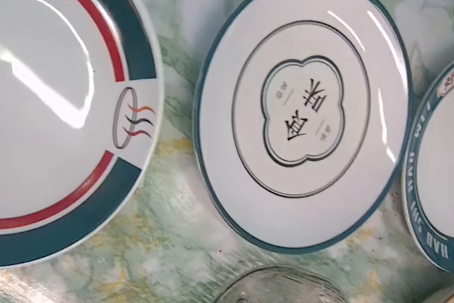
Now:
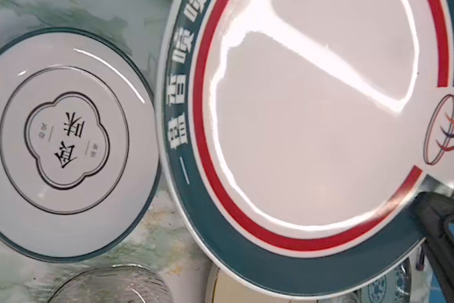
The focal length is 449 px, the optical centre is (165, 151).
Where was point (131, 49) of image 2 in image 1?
[401, 31]
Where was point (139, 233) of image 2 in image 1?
[339, 248]
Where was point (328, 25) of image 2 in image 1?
out of view
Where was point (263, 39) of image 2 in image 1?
out of view
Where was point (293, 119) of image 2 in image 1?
out of view
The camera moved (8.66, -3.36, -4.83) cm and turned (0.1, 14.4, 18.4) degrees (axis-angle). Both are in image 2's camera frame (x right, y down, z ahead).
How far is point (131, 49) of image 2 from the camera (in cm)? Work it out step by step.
In image 1: (401, 31)
Lens distortion: small, but non-square pixels can throw off triangulation
Depth by eye ~ 43.0 cm
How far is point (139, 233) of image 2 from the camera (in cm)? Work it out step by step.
In image 1: (339, 248)
Lens distortion: small, but non-square pixels can throw off triangulation
Depth by eye ~ 43.3 cm
